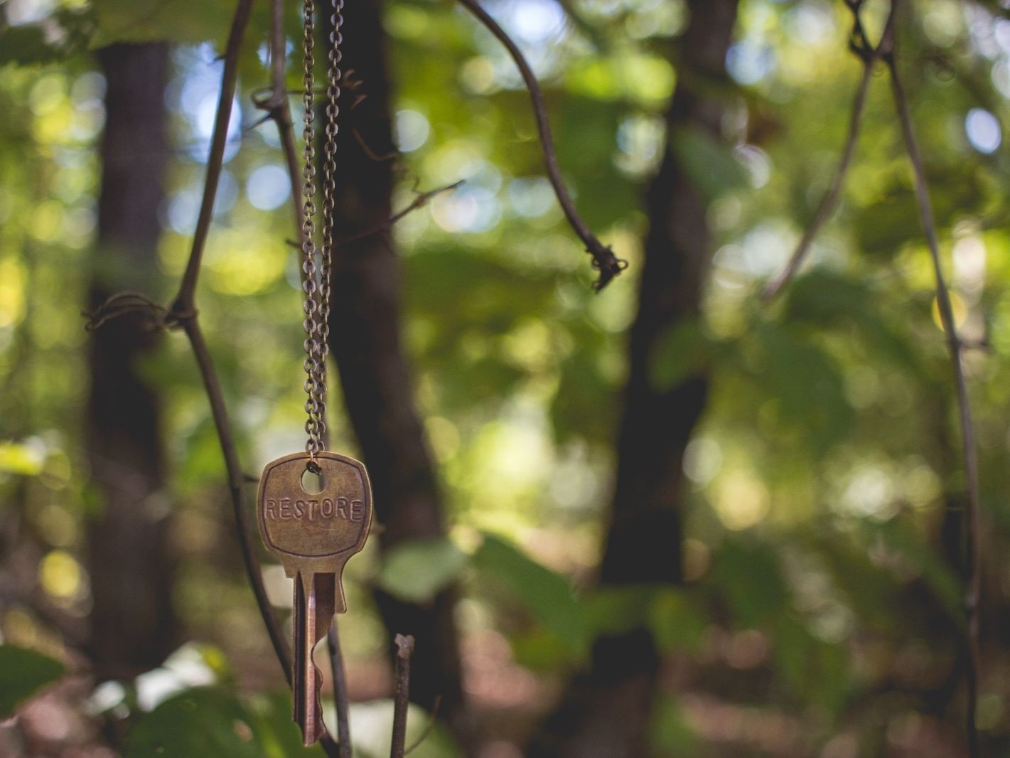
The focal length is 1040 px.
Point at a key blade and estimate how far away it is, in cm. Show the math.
Position in the image: (305, 657)
Endpoints: (309, 574), (309, 746)
Size in the image = 746 - 574 = 172 px
Real size ≈ 3.1 cm
Distance from the camera = focal length * real size / size in the image = 1040 * 3.1 / 172 = 18.7 cm
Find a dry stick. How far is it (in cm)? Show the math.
Position in the image: (829, 194)
Endpoints: (769, 301), (873, 60)
Size in the image = sqrt((873 - 769)^2 + (301 - 60)^2) = 262 px
Real size ≈ 6.8 cm
Distance from the camera = focal length * real size / size in the image = 1040 * 6.8 / 262 = 27.0 cm
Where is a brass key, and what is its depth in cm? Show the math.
Position in the image: (313, 554)
Endpoints: (307, 746), (317, 453)
Size in the image = sqrt((317 - 307)^2 + (746 - 453)^2) = 293 px
Real size ≈ 5.4 cm
Distance from the camera = focal length * real size / size in the image = 1040 * 5.4 / 293 = 19.2 cm
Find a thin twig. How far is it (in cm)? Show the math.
Position in the image: (237, 490)
Endpoints: (195, 318), (289, 681)
Size in the image = sqrt((289 - 195)^2 + (681 - 318)^2) = 375 px
Real size ≈ 7.6 cm
Distance from the camera = focal length * real size / size in the image = 1040 * 7.6 / 375 = 21.1 cm
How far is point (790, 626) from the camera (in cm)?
36.3
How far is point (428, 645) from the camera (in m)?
0.366
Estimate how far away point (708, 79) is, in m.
0.379
